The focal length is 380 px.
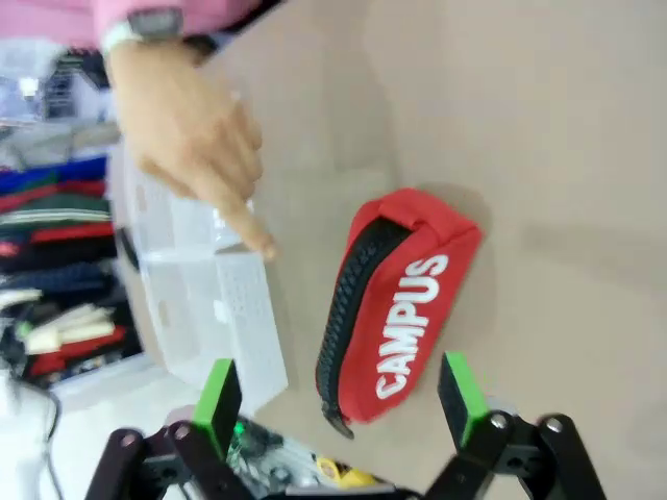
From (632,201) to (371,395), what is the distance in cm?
26.4

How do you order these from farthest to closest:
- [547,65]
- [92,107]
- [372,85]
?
[92,107] → [372,85] → [547,65]

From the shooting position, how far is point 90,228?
1638 millimetres

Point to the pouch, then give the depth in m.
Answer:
(401, 302), 0.298 m

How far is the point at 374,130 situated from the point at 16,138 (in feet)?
10.766

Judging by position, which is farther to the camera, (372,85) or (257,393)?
(257,393)

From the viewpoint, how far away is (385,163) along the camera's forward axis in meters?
0.332

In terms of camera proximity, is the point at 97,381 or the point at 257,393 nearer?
the point at 257,393

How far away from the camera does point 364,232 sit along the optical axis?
258 mm

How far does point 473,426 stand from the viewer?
0.094m

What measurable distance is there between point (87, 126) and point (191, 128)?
349.6 cm

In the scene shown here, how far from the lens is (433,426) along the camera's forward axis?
35.5cm

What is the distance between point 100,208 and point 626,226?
2.010m

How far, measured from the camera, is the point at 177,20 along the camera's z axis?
9.48 inches

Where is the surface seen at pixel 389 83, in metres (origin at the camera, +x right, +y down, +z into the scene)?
(0.049, -0.152, 0.310)

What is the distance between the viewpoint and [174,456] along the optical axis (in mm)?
84

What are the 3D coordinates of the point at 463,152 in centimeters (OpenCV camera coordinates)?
(10.2, -8.2, 28.1)

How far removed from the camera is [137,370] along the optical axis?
6.671ft
